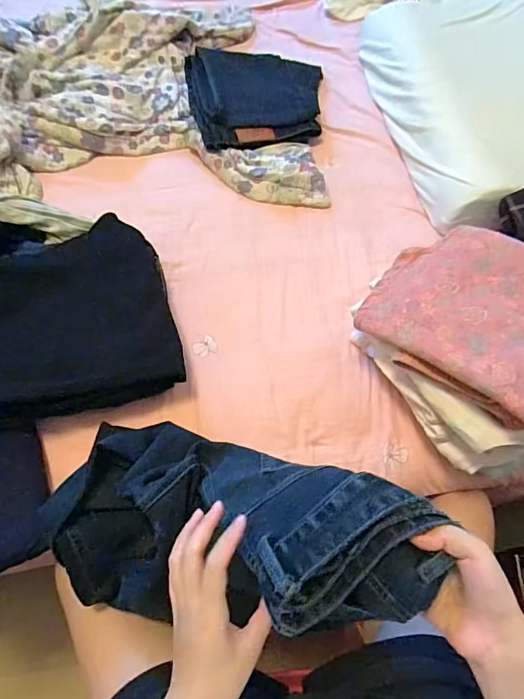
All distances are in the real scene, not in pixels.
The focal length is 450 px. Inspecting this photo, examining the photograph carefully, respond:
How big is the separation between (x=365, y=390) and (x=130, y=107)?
72.8 centimetres

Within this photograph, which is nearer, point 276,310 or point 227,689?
point 227,689

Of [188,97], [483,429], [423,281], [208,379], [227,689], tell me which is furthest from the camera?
[188,97]

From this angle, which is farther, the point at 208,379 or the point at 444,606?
the point at 208,379

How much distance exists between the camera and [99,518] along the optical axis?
51.5cm

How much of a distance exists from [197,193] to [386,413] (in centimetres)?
53.5

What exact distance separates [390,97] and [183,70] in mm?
433

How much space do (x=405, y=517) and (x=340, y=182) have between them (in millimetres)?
697

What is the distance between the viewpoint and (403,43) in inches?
36.02

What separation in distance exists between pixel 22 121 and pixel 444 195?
79.5 centimetres

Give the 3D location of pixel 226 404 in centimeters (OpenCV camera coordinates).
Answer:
(-5.2, 8.0, 65.6)

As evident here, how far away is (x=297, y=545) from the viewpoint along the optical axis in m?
0.342

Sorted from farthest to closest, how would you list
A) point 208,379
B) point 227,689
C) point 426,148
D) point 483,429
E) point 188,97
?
point 188,97, point 426,148, point 208,379, point 483,429, point 227,689

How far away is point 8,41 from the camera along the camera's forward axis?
96.5cm

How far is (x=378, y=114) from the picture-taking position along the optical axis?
92.7cm

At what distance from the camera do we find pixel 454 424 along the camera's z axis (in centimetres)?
53.0

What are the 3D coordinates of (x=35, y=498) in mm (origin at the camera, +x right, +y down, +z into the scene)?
(-313, 205, 619)

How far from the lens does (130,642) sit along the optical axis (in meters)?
0.529

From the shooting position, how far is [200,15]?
40.40 inches

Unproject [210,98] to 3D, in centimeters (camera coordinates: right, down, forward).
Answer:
(-9.9, -48.1, 86.1)

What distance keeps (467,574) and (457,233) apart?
448mm

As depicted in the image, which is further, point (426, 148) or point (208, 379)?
point (426, 148)

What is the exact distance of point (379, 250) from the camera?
78.2 cm
